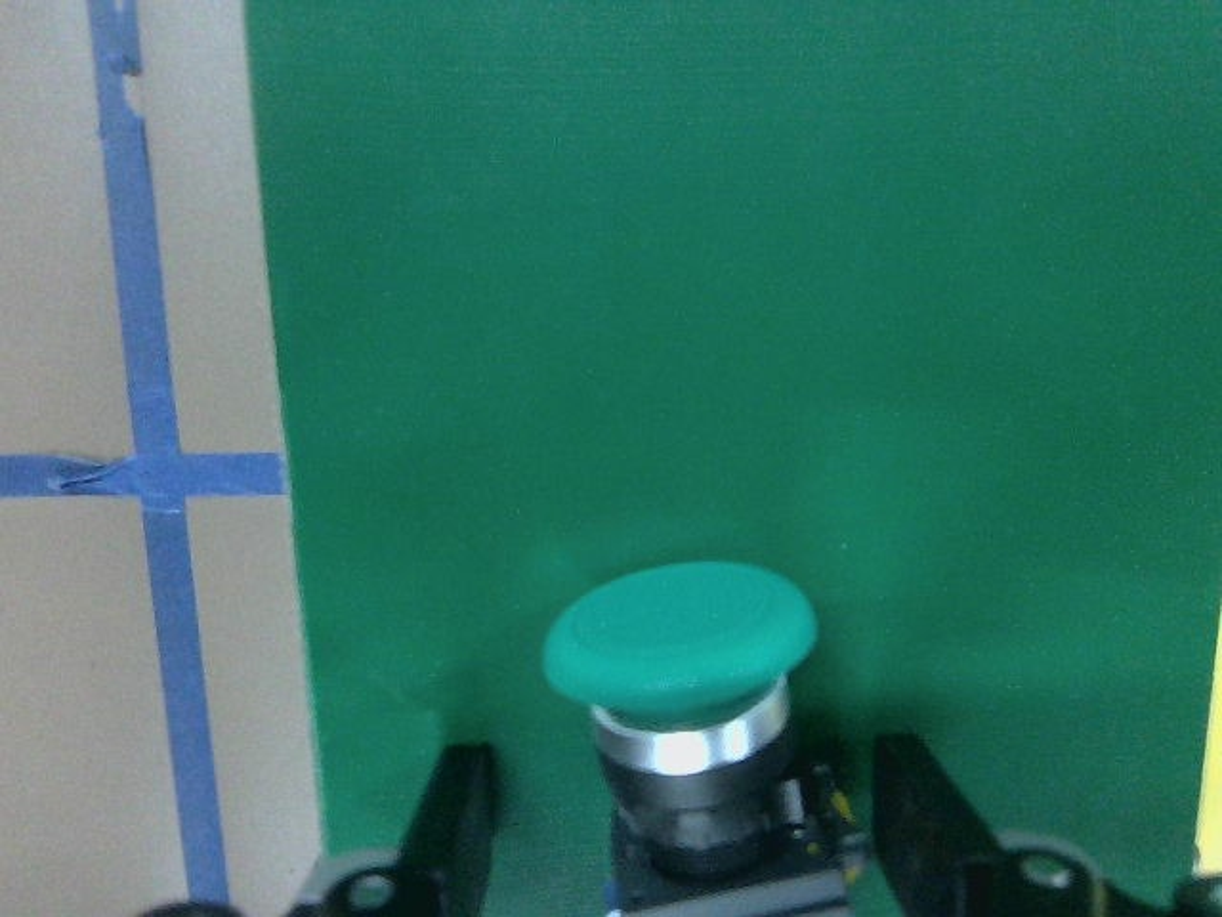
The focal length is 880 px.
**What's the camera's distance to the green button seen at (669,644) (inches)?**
4.9 in

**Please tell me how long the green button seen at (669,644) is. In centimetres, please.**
4.1 cm

